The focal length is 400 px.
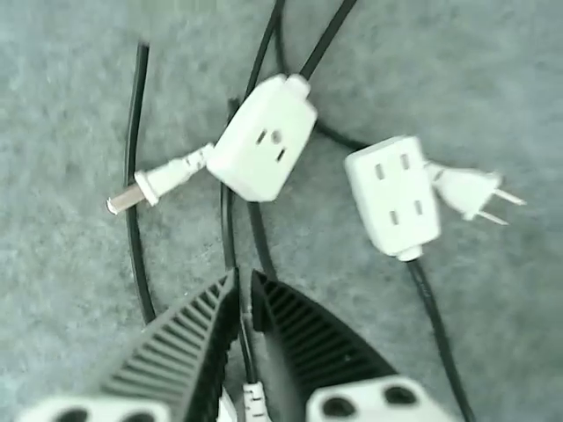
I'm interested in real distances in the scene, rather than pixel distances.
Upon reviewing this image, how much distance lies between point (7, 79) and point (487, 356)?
27.4cm

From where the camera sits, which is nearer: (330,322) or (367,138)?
(330,322)

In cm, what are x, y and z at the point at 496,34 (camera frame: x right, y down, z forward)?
(11.2, -9.2, 20.6)

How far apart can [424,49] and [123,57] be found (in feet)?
0.494

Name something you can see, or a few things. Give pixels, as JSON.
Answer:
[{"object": "thin cord", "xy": [226, 224]}]

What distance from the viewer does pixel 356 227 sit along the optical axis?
19.9 cm

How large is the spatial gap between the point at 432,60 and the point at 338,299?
0.131 metres

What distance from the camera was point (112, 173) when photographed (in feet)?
0.636

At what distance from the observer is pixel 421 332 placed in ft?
0.655

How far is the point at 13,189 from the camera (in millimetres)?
191

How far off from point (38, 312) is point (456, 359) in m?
0.206

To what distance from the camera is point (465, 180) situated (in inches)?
7.47

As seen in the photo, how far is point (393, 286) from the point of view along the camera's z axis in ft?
0.655

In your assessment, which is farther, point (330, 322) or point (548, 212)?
point (548, 212)

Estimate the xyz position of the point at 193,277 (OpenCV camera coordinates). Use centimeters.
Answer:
(-4.2, 3.2, 19.5)

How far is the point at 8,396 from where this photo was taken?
0.189 m

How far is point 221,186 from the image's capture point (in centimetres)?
19.4
